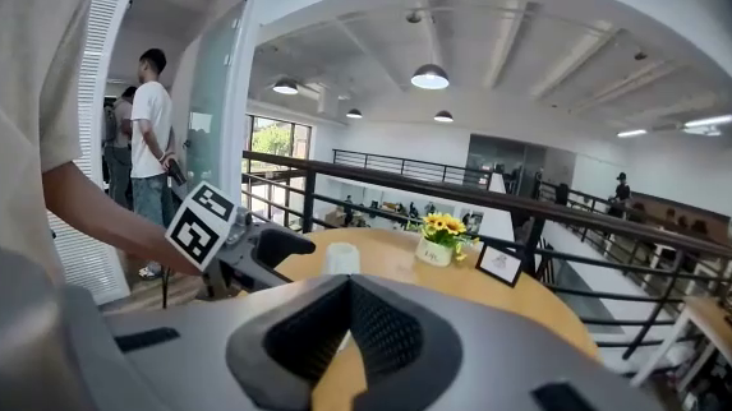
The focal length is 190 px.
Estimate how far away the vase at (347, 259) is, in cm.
26.5
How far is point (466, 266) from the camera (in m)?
0.57
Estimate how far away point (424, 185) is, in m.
0.91
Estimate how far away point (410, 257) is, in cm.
62.5
